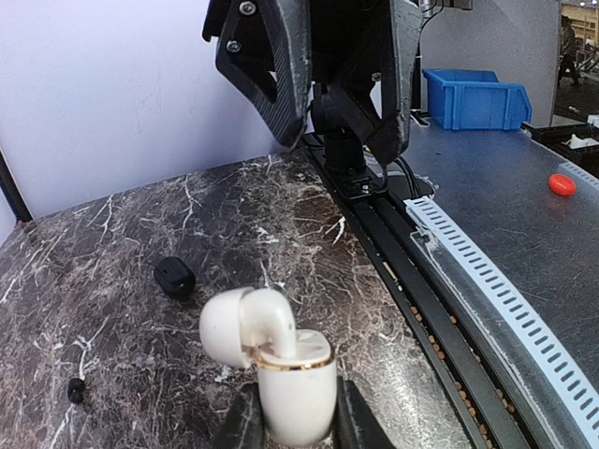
depth at the tiny black earbud at x=77, y=390: 23.6 cm
depth at the black case at x=174, y=277: 33.5 cm
depth at the cream charging case at x=298, y=398: 7.2 cm
depth at the spot at pixel x=416, y=304: 28.9 cm
depth at the spot at pixel x=428, y=377: 22.4 cm
depth at the spot at pixel x=341, y=28: 13.8 cm
farther from viewpoint the spot at pixel x=322, y=238 vs the spot at pixel x=181, y=410: the spot at pixel x=322, y=238
